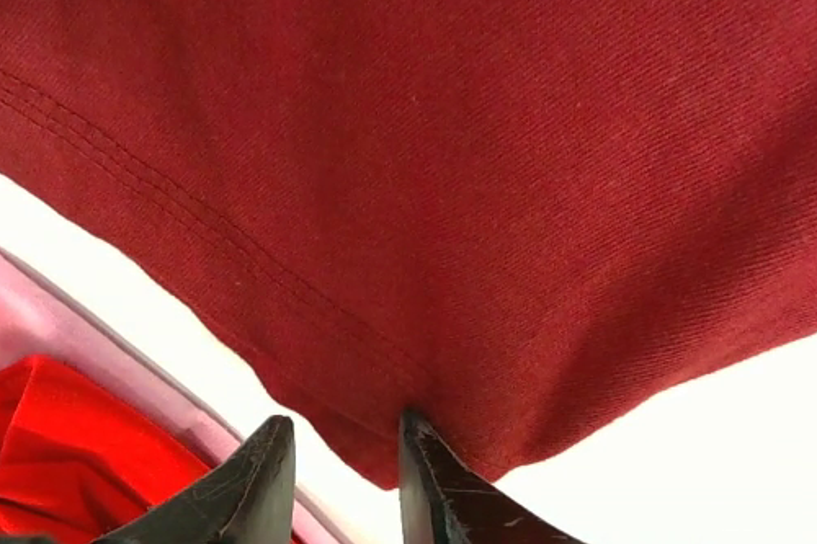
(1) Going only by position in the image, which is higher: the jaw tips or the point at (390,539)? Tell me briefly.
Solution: The jaw tips are higher in the image.
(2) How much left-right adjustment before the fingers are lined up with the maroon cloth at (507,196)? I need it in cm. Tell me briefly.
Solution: Roughly 2.6 cm right.
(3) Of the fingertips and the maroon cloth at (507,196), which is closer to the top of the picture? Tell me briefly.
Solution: The maroon cloth at (507,196) is closer to the top edge than the fingertips.
